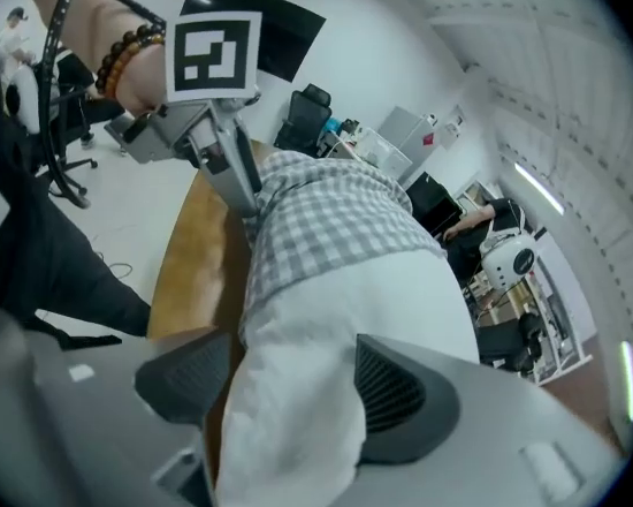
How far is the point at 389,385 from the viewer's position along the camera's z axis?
0.208 ft

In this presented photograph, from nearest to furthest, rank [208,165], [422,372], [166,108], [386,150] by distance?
[422,372] → [166,108] → [208,165] → [386,150]

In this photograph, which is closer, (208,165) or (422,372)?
(422,372)

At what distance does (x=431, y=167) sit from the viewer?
91.62 inches

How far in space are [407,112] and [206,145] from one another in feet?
7.703

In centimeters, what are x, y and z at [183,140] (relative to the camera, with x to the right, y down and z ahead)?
(-12.2, -10.7, 12.0)

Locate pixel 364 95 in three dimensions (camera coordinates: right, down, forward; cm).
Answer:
(58.2, -176.6, 155.9)

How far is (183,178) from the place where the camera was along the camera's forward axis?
1281 millimetres

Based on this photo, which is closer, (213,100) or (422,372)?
(422,372)

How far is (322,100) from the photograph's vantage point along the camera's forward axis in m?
1.487

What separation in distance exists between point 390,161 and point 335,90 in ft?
3.582

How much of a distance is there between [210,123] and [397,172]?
1.644 meters

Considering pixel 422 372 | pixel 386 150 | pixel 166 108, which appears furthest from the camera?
pixel 386 150

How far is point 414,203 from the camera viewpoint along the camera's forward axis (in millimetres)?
1462

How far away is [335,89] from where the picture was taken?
1487 mm

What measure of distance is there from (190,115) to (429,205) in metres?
1.668

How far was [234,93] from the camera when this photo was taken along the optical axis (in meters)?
0.099

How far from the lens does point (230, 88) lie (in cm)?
9.5

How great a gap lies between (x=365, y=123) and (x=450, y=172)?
5.797ft

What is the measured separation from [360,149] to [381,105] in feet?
3.330

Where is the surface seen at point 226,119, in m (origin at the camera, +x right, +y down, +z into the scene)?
(-0.084, -0.129, 0.130)

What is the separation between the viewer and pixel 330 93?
152.0cm

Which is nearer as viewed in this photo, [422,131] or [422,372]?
[422,372]
